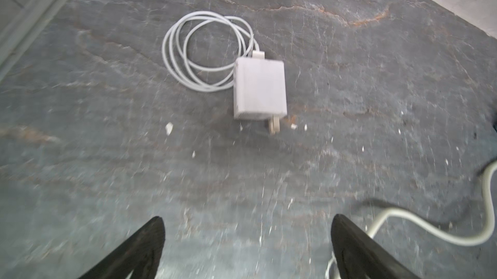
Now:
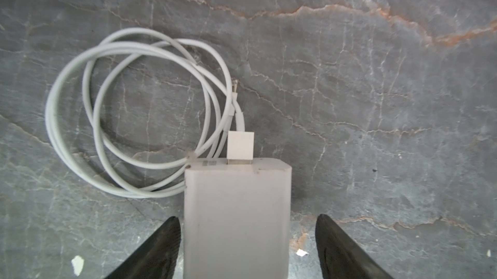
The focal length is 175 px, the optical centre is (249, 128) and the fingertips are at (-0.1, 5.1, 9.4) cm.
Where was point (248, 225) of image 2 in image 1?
[266, 84]
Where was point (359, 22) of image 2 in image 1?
[310, 14]
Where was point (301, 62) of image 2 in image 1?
[283, 30]
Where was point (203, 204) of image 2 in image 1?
[246, 72]
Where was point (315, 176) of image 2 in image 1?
[296, 85]
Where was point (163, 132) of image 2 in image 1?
[216, 60]
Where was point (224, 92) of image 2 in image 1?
[249, 36]
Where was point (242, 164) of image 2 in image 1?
[261, 61]
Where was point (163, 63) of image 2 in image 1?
[215, 28]
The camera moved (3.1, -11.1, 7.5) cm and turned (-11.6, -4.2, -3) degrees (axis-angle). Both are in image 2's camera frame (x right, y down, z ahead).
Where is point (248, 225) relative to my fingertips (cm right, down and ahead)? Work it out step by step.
Match in image 1: (266, 84)
Lens distortion: small, but non-square pixels can throw off triangulation
Estimated depth ≈ 7.8 cm
Right of the camera ≈ 0.0 cm
Down from the camera ≈ 4.1 cm
Offset = (right, down, depth) − fingertips = (0.0, 4.1, 7.8) − (-0.1, 5.1, 9.4) = (0.1, -1.0, -1.6) cm
Would closing now pinch that exact spot? maybe
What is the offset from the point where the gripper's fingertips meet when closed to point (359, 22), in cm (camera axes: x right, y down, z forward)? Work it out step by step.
Match in image 1: (310, 14)
Lens distortion: small, but non-square pixels can throw off triangulation
Estimated depth ≈ 11.2 cm
Right of the camera ≈ 7.1 cm
Down from the camera ≈ -6.3 cm
Offset = (right, down, depth) − fingertips = (7.1, -6.3, 11.2) − (-0.1, 5.1, 9.4) = (7.2, -11.4, 1.8) cm
Would closing now pinch that exact spot? no
